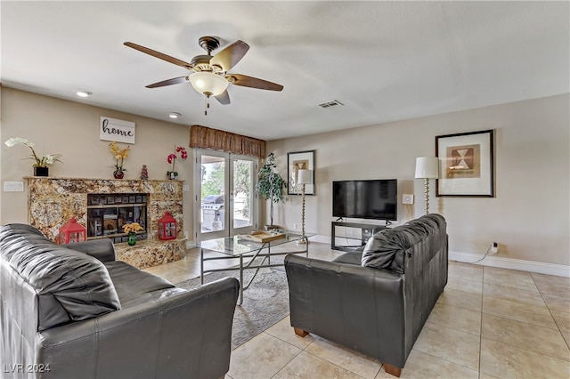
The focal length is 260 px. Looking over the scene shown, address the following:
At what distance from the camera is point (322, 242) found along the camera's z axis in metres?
5.51

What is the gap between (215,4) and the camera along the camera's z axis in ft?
5.79

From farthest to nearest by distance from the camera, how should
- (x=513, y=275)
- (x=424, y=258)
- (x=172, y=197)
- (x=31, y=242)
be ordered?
(x=172, y=197) > (x=513, y=275) > (x=424, y=258) > (x=31, y=242)

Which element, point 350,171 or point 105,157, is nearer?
point 105,157

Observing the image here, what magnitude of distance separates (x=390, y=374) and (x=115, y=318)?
62.8 inches

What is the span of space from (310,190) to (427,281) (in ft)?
12.3

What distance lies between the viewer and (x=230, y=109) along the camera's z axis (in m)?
4.02

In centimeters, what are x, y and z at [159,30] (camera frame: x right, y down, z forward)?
(-97, -123, 204)

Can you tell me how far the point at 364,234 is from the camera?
4.72 metres

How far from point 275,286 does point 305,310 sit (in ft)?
3.86

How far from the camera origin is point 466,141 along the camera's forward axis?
400 centimetres

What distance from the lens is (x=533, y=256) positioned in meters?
3.57

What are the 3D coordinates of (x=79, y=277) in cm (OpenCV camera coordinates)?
(-80, 34, 103)

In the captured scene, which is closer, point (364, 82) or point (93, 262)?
point (93, 262)

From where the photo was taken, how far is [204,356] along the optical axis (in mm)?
1346

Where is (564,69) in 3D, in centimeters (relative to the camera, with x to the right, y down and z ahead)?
(286, -123, 271)

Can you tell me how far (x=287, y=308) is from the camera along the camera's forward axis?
2551mm

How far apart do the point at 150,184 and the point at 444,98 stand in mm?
4531

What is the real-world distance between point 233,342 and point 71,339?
1.30 metres

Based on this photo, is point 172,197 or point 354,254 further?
point 172,197

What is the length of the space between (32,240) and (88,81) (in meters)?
2.24

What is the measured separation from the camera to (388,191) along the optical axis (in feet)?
14.8

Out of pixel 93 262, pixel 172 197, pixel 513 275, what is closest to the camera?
pixel 93 262
